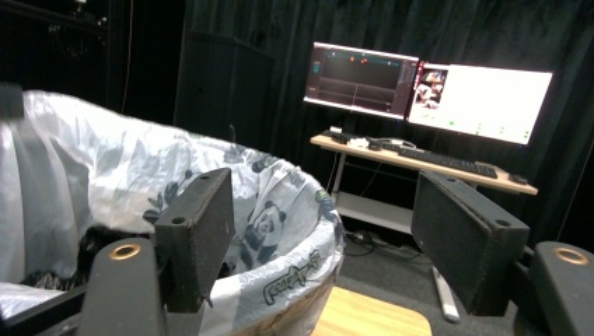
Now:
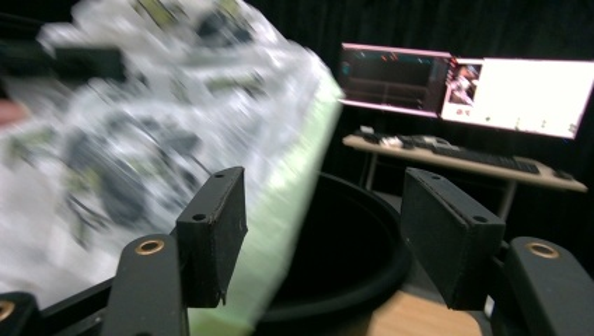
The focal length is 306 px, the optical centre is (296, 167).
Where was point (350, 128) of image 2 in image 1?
[320, 128]
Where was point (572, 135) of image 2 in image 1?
[527, 141]
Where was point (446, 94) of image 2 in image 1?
[413, 98]
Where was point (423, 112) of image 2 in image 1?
[391, 115]
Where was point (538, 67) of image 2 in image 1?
[498, 75]
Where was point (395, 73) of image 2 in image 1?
[365, 74]
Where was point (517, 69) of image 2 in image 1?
[480, 76]
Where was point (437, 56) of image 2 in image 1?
[406, 60]
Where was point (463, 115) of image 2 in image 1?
[428, 119]
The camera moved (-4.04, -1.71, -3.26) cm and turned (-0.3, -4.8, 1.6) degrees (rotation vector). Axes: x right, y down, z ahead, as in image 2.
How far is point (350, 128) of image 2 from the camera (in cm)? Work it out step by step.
Match in image 1: (320, 128)
Lens distortion: small
Without the rotation = (320, 128) rotated by (0.3, 4.8, -1.6) degrees = (345, 125)
Disparity in x = 345 − 350 = -5 px, too small to triangulate
Depth by eye ≈ 209.9 cm
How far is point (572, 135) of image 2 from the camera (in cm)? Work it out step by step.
Match in image 1: (527, 141)
Lens distortion: small
Without the rotation = (527, 141) rotated by (0.3, 4.8, -1.6) degrees = (569, 130)
Disparity in y = 130 − 135 = -5 px, too small to triangulate
Depth by eye ≈ 137.3 cm
